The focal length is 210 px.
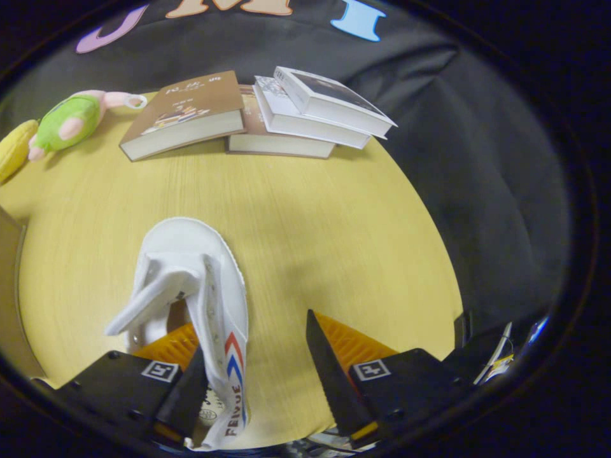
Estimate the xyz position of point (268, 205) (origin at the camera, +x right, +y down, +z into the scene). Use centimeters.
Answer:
(-4.4, -3.2, 24.5)

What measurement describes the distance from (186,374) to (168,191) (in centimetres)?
22.2

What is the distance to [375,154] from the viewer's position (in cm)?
42.4

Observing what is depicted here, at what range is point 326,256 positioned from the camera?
239 mm

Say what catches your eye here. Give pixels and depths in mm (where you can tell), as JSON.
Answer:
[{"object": "worktop", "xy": [316, 229], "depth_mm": 254}, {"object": "white shoe", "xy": [196, 286]}]

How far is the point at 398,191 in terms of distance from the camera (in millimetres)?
381

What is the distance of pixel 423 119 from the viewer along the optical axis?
656 millimetres

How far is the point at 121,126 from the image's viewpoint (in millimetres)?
214

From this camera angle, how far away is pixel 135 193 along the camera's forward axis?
0.183m

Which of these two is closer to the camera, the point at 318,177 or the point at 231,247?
the point at 231,247

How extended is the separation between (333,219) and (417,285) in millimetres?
175

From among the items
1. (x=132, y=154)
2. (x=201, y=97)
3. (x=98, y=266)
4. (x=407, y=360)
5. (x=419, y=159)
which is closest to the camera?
(x=407, y=360)

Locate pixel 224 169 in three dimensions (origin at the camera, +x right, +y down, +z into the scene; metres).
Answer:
(-0.103, -0.091, 0.249)

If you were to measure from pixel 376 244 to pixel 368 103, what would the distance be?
32.7cm

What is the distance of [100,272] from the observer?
0.411 feet

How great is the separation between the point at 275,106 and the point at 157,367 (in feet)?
1.099

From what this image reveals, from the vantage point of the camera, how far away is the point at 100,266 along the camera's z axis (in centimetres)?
12.8

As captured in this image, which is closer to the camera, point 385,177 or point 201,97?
point 201,97
